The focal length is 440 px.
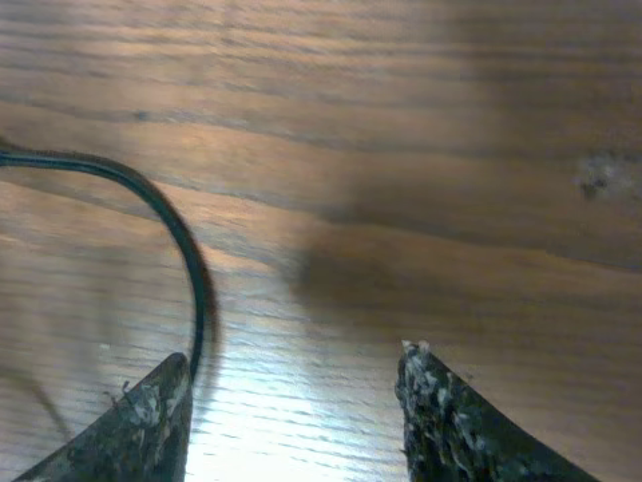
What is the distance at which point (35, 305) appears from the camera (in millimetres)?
155

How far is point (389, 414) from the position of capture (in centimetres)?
14.6

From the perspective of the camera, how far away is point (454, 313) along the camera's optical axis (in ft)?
0.49

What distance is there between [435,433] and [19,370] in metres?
0.15

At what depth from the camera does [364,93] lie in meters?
0.16

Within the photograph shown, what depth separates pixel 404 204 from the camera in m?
0.15

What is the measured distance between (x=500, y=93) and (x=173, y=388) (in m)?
0.14

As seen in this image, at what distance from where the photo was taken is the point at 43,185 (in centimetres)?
16.0

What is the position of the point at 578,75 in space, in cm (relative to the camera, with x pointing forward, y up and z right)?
(15.4, 5.6, 8.7)

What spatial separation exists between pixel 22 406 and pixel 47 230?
66mm

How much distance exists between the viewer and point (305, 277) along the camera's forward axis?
0.15 m

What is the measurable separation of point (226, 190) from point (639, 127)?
0.463ft

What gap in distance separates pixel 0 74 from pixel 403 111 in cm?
16.1

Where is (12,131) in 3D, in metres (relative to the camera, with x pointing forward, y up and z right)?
(0.162, 0.044, -0.123)

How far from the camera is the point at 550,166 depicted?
15.2cm

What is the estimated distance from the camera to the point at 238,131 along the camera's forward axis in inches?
6.22

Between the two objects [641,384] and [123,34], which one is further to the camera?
[123,34]

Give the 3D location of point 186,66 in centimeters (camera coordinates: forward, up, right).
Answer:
(16.2, 6.7, -5.2)

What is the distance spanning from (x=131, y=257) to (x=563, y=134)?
15.7 centimetres
